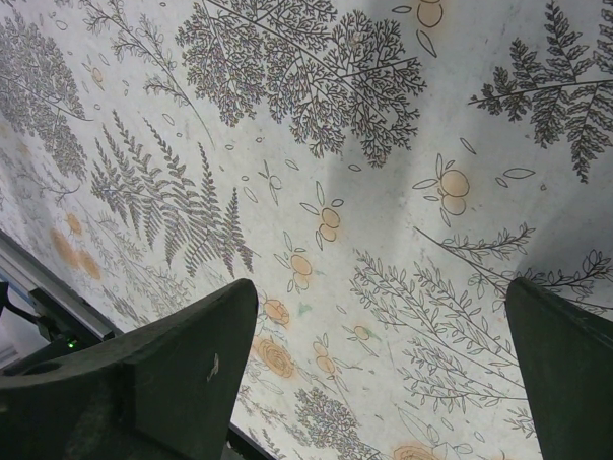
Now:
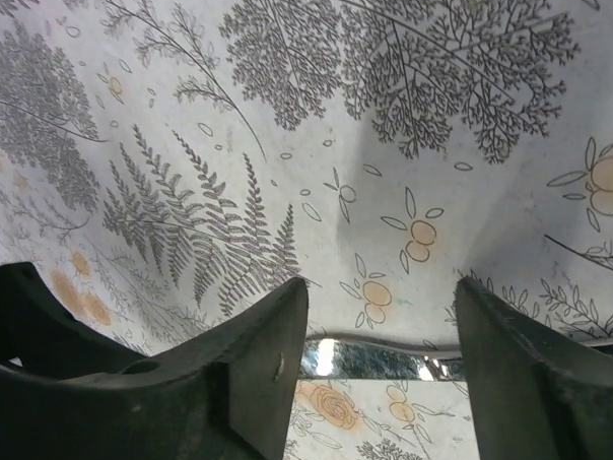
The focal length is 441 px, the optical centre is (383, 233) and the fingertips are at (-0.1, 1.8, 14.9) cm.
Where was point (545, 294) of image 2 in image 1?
[417, 274]
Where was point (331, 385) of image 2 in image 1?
[272, 339]
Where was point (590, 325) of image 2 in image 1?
[449, 300]
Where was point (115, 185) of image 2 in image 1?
[99, 158]
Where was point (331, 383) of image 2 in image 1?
[272, 338]
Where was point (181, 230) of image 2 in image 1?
[153, 201]
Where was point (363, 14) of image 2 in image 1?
[279, 41]
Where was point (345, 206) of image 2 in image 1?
[274, 192]
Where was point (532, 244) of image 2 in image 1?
[406, 233]
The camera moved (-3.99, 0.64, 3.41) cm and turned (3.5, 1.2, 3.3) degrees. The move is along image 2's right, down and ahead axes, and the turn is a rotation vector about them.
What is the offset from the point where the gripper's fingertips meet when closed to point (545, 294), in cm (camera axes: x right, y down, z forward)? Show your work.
Match in image 1: (417, 274)
Lens distortion: small
With the camera's turn undone = (417, 274) rotated by (-3.5, -1.2, -3.3) degrees = (411, 299)
Disparity in x = 411 − 545 = -134 px
Pixels from centre = 411 − 383 = 28 px
Depth = (focal length × move right − pixels from centre × move ahead) / disparity = (441 × (-3.99) − 28 × 3.41) / (-134) = (-1759.59 − 95.48) / (-134) = -1855.07 / (-134) = 13.8 cm
Right of the camera = (x − centre x) × depth / focal length = (545 − 383) × 13.8 / 441 = 5.1 cm
Down from the camera = (y − centre y) × depth / focal length = (294 − 233) × 13.8 / 441 = 1.9 cm
Offset = (right, down, depth) − fingertips = (5.1, 1.9, 13.8) − (-0.1, 1.8, 14.9) = (5.2, 0.1, -1.1) cm
Between the fingers? no
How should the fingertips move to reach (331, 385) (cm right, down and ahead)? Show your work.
Match in image 1: (272, 339)
Lens distortion: small
With the camera's turn undone = (272, 339) rotated by (-3.5, -1.2, -3.3) degrees = (267, 375)
Disparity in x = 267 − 331 = -64 px
Pixels from centre = 267 − 383 = -116 px
Depth = (focal length × move right − pixels from centre × move ahead) / disparity = (441 × (-3.99) − (-116) × 3.41) / (-64) = (-1759.59 − (-395.56)) / (-64) = -1364.03 / (-64) = 21.3 cm
Right of the camera = (x − centre x) × depth / focal length = (331 − 383) × 21.3 / 441 = -2.5 cm
Down from the camera = (y − centre y) × depth / focal length = (385 − 233) × 21.3 / 441 = 7.3 cm
Offset = (right, down, depth) − fingertips = (-2.5, 7.3, 21.3) − (-0.1, 1.8, 14.9) = (-2.4, 5.5, 6.4) cm
Between the fingers? no
